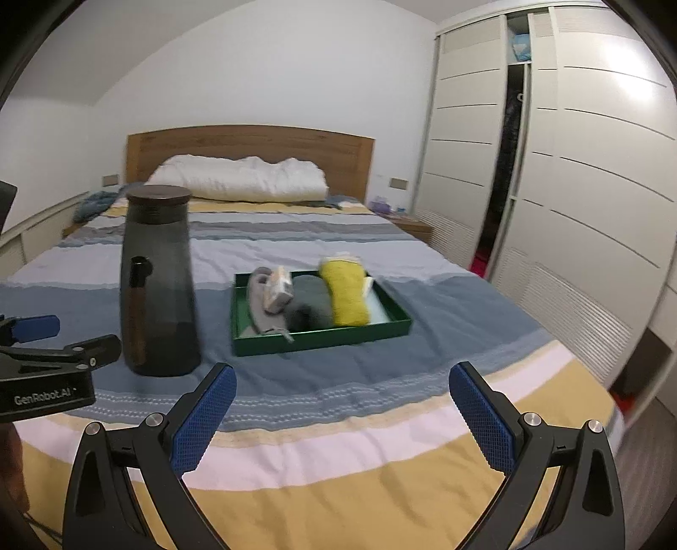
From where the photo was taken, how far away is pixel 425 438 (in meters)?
0.280

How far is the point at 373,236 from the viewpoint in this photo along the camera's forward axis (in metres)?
1.023

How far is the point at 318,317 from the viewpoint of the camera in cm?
47.0

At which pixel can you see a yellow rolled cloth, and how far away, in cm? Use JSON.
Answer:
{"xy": [345, 292], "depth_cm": 50.3}

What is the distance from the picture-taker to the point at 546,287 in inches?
41.86

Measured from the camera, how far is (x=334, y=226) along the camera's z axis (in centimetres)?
111.4

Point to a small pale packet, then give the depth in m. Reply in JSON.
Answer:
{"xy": [279, 287], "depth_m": 0.456}

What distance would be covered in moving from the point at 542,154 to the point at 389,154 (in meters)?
1.196

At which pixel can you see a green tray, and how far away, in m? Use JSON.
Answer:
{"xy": [321, 336], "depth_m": 0.406}

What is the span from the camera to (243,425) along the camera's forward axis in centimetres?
26.7

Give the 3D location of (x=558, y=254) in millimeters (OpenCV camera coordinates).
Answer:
(1106, -186, 975)

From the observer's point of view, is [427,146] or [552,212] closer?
[552,212]

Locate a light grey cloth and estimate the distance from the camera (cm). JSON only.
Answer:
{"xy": [260, 304], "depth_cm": 46.5}

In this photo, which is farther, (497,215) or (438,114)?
(438,114)

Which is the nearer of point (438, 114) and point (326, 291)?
point (326, 291)

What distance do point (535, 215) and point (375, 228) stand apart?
3.061 feet

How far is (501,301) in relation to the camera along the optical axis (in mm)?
641

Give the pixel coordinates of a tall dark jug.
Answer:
(158,283)

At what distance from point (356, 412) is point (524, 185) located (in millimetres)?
1549

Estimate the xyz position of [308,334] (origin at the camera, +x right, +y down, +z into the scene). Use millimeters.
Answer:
(-49, 67, 397)

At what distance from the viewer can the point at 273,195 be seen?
4.448 feet

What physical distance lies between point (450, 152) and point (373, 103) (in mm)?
708

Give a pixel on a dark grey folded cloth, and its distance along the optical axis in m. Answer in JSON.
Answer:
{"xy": [309, 302], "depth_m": 0.483}
